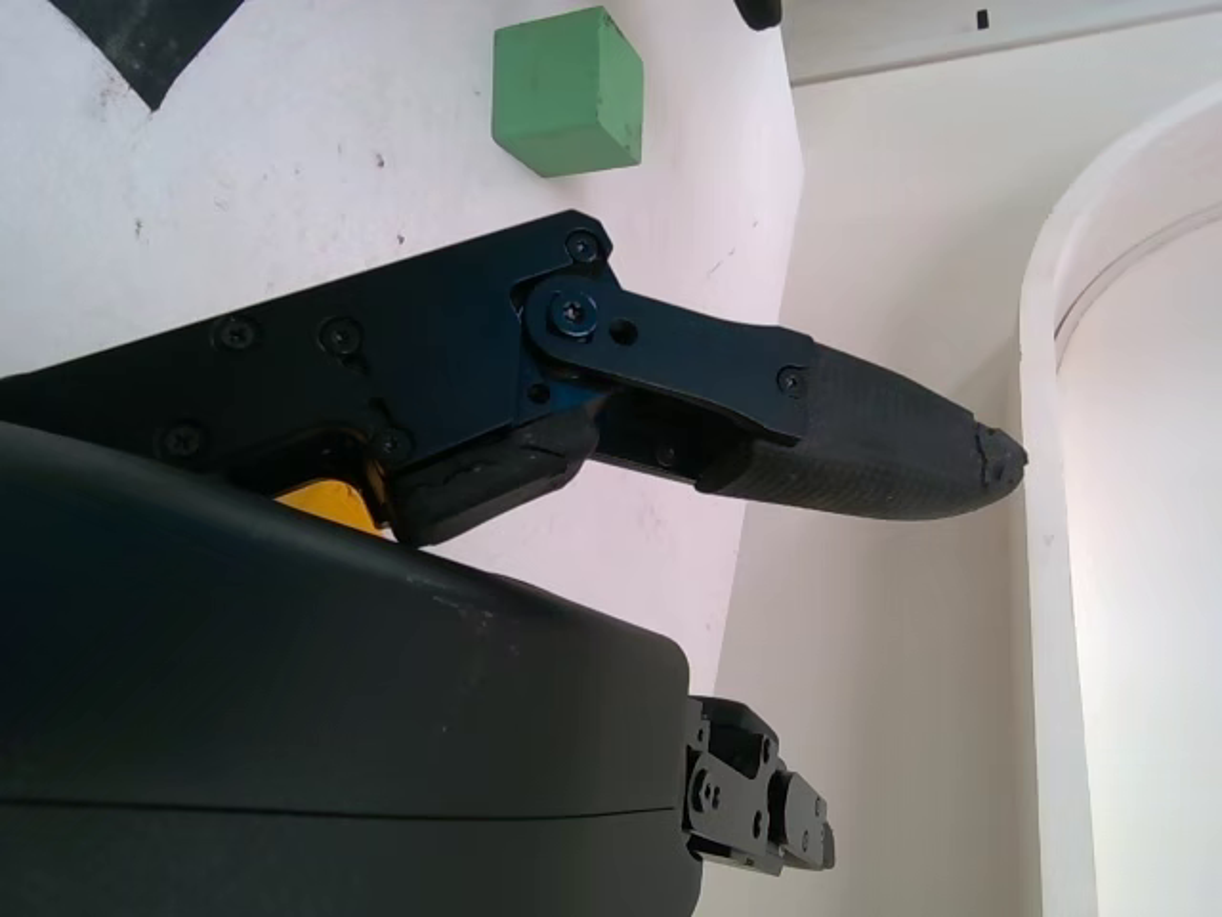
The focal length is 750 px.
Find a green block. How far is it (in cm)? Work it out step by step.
Position in the image: (568, 92)
Edge pixels: (493, 91), (642, 91)
Size in the image = 642 - 493 = 149 px
Actual size ≈ 6.0 cm
Distance = focal length · actual size / size in the image = 750 · 6.0 / 149 = 30.2 cm
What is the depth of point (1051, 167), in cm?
101.8
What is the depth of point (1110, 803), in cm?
62.1
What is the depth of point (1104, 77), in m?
1.04
